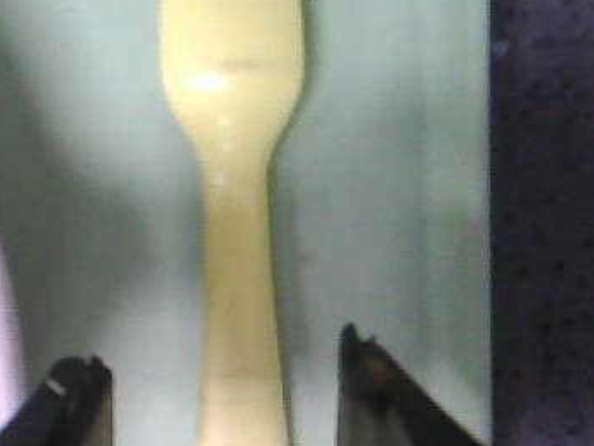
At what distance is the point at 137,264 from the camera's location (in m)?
0.157

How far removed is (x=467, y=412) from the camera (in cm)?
15.9

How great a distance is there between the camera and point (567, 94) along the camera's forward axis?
15.3 cm

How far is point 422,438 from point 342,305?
0.224ft

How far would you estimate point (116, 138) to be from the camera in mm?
153

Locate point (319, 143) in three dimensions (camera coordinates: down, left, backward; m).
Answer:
(-0.014, -0.004, -0.153)

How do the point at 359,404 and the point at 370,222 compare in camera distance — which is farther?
the point at 370,222

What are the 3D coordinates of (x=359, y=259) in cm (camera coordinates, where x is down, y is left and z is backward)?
(0.7, -1.1, -15.6)

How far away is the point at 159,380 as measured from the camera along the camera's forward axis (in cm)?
16.1

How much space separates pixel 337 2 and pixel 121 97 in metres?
0.043

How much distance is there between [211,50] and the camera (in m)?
0.142

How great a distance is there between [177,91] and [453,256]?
0.058m

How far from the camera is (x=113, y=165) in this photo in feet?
0.506

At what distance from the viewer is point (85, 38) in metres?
0.150

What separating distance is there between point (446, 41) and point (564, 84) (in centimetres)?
2.2

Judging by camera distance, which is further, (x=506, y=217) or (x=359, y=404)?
(x=506, y=217)

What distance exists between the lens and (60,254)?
157 millimetres

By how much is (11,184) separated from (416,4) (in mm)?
81

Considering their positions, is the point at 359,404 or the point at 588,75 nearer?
the point at 359,404

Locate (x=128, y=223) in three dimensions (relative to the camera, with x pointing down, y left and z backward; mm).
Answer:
(0, 32, -156)

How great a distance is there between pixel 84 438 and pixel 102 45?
8.0 cm
